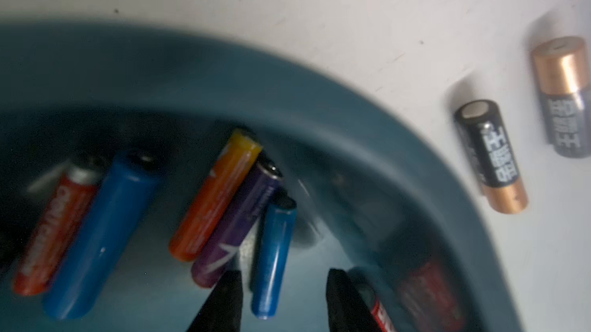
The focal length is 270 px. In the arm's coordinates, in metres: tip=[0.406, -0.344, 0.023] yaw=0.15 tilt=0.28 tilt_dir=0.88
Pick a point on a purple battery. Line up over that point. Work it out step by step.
Purple battery: pixel (235, 231)
Spot straight below the gripper: (286, 277)
Error right in the picture ~ -0.017 m
Error up in the picture ~ 0.021 m
Picture right, in the arm's axes = (cos(yaw), sin(yaw)) = (cos(0.15), sin(0.15)) = (0.989, 0.149)
Picture up, in the arm's axes = (-sin(yaw), cos(yaw)) = (-0.149, 0.989)
Move = error right * picture right + error up * picture up = -0.017 * (0.989, 0.149) + 0.021 * (-0.149, 0.989) = (-0.020, 0.018) m
Goal = tip + move = (0.406, -0.344) + (-0.020, 0.018) = (0.386, -0.326) m
Length of the move = sqrt((-0.020)**2 + 0.018**2) = 0.027 m
Lined up before moving (within 0.02 m)? 0.027 >= 0.02, so no
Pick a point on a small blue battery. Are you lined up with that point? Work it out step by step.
Small blue battery: pixel (274, 260)
Spot straight below the gripper: (286, 277)
Error right in the picture ~ -0.005 m
Error up in the picture ~ 0.008 m
Picture right, in the arm's axes = (cos(yaw), sin(yaw)) = (cos(0.15), sin(0.15)) = (0.989, 0.149)
Picture up, in the arm's axes = (-sin(yaw), cos(yaw)) = (-0.149, 0.989)
Move = error right * picture right + error up * picture up = -0.005 * (0.989, 0.149) + 0.008 * (-0.149, 0.989) = (-0.006, 0.007) m
Goal = tip + move = (0.406, -0.344) + (-0.006, 0.007) = (0.400, -0.337) m
Length of the move = sqrt((-0.006)**2 + 0.007**2) = 0.009 m
Lined up (within 0.02 m)? 0.009 < 0.02, so yes
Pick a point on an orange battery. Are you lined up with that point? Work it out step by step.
Orange battery: pixel (214, 202)
Spot straight below the gripper: (286, 277)
Error right in the picture ~ -0.024 m
Error up in the picture ~ 0.032 m
Picture right, in the arm's axes = (cos(yaw), sin(yaw)) = (cos(0.15), sin(0.15)) = (0.989, 0.149)
Picture up, in the arm's axes = (-sin(yaw), cos(yaw)) = (-0.149, 0.989)
Move = error right * picture right + error up * picture up = -0.024 * (0.989, 0.149) + 0.032 * (-0.149, 0.989) = (-0.029, 0.028) m
Goal = tip + move = (0.406, -0.344) + (-0.029, 0.028) = (0.377, -0.316) m
Length of the move = sqrt((-0.029)**2 + 0.028**2) = 0.040 m
Lined up (within 0.02 m)? 0.040 >= 0.02, so no
